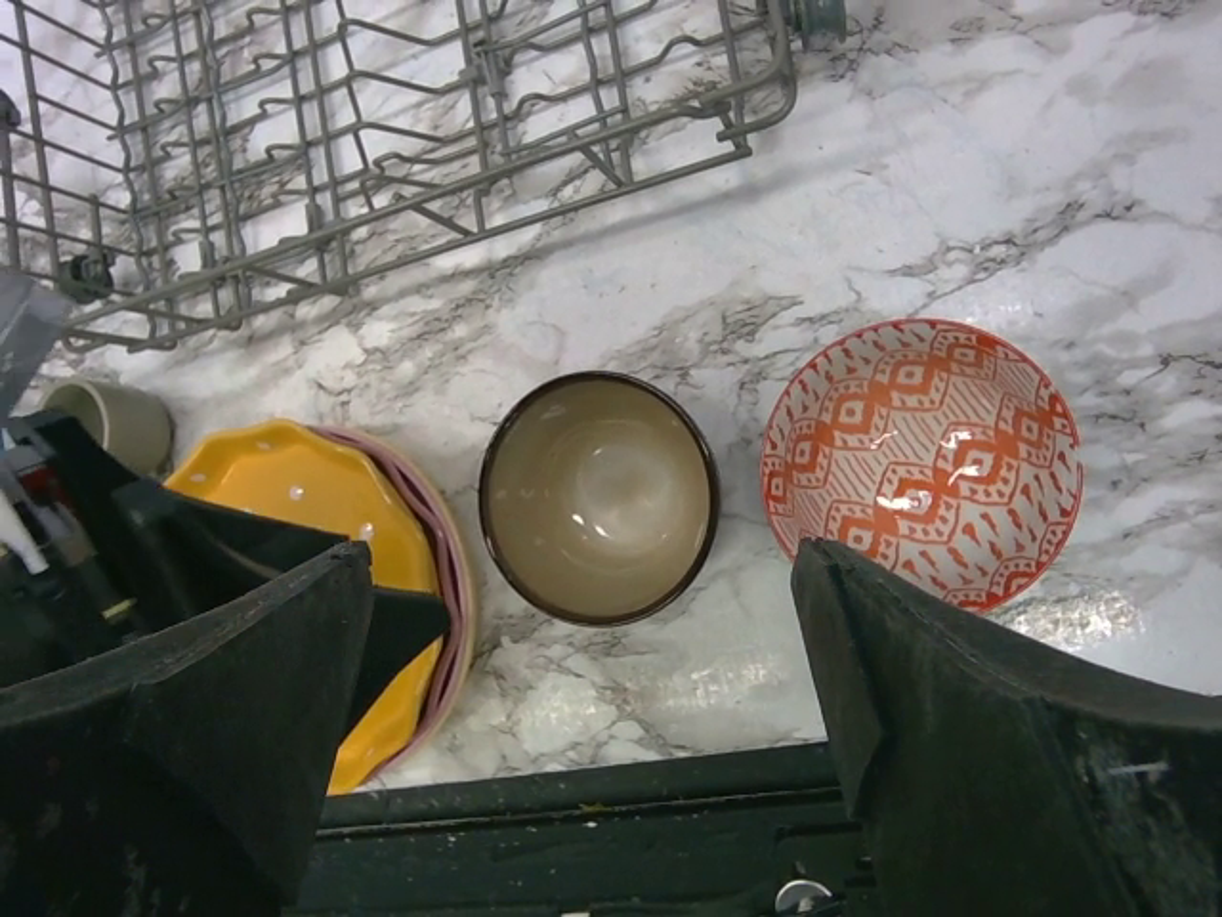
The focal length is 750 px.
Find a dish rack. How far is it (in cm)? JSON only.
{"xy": [218, 163], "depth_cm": 47.3}
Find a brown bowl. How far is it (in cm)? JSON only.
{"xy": [600, 501], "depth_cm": 38.9}
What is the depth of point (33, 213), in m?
0.540
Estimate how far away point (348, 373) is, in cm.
44.6
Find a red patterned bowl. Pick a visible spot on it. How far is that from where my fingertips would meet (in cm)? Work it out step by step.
Where the fingertips would meet: at (587, 562), depth ≈ 14.9 cm
Red patterned bowl: at (923, 444), depth ≈ 33.2 cm
Forward = object depth - fingertip depth = 33.2 - 14.9 = 18.3 cm
Right of the fingertips ≈ 14.2 cm
Down from the fingertips ≈ -2.8 cm
Total distance = sqrt(forward^2 + right^2 + down^2) = sqrt(18.3^2 + 14.2^2 + (-2.8)^2) = 23.3 cm
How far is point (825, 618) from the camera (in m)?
0.138
